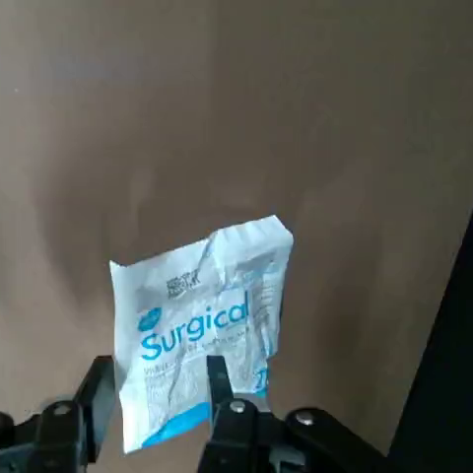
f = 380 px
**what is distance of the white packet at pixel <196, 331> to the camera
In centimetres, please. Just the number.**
15.9

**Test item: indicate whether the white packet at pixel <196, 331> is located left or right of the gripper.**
right

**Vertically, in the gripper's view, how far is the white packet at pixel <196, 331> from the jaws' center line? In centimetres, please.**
1.5 up

